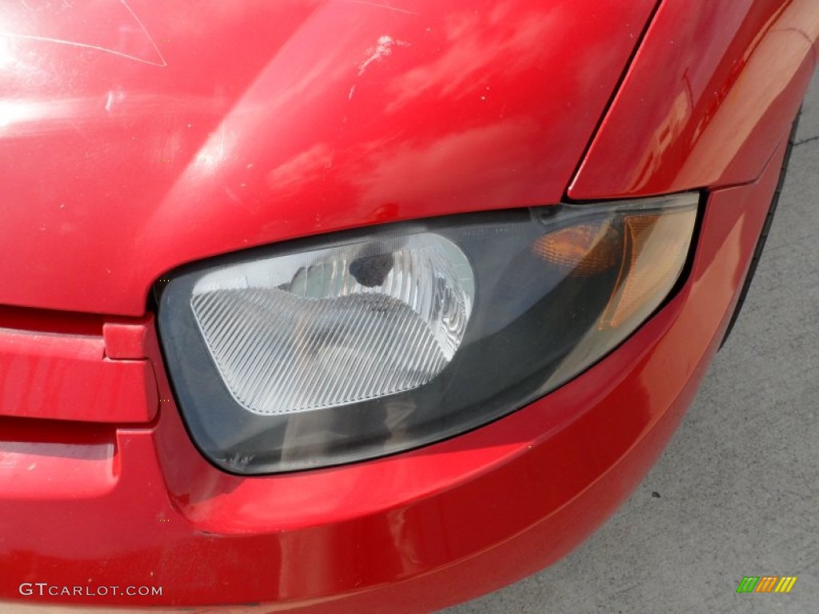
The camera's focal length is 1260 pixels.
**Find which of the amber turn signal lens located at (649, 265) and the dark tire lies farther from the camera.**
The dark tire

